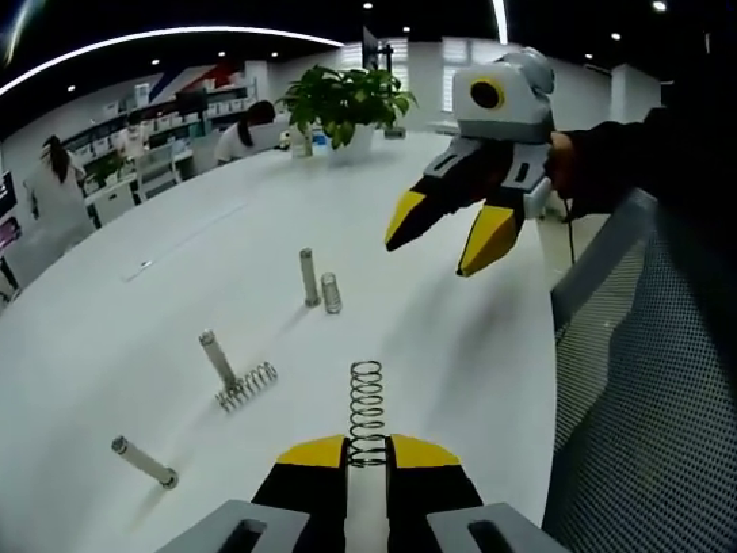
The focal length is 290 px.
Determine whether point x=263, y=338 or point x=506, y=205 is closer to the camera. Answer in JSON.
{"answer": "point x=506, y=205"}
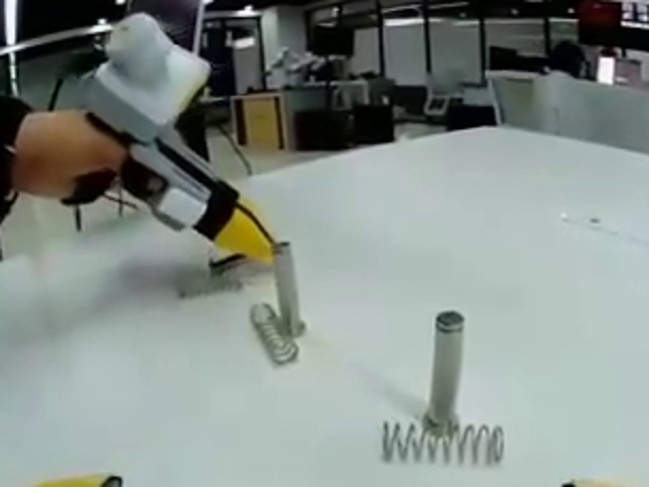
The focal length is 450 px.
Determine whether point x=196, y=211 or point x=301, y=124 is closer to the camera. Answer in JSON.
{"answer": "point x=196, y=211"}
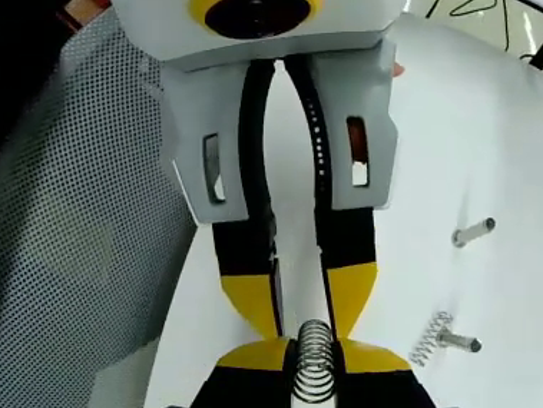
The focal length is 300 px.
Determine whether point x=189, y=395 or point x=334, y=132 is closer to the camera. Answer in JSON.
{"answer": "point x=334, y=132"}
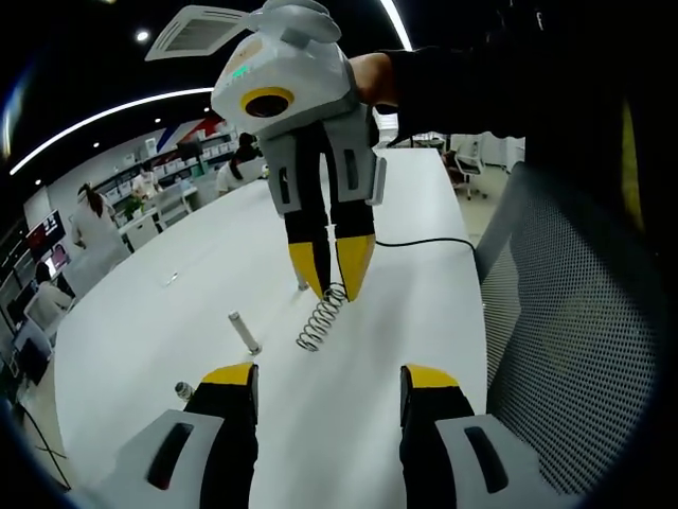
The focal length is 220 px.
Determine whether point x=496, y=329 or point x=361, y=389 is closer to the camera. Answer in JSON.
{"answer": "point x=361, y=389"}
